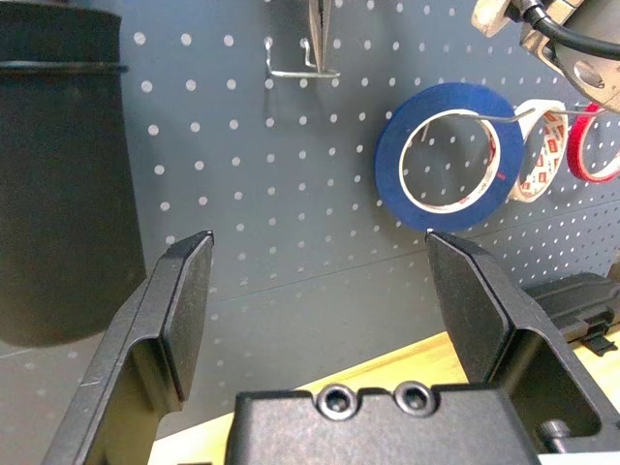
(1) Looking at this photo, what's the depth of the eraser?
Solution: I can't tell, because I don't see any eraser.
(2) Give a pixel on a bare metal hook, and its distance along the optical axis in mm.
Solution: [302, 74], 232 mm
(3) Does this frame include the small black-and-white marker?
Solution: No
(4) How far away from the viewer does the surface at [513, 360] sit?
Solution: 85 mm
(5) Could you estimate how far the surface at [233, 55] is from the camera?
Solution: 213 mm
(6) From the camera, how far is the blue tape roll?
Solution: 325 mm
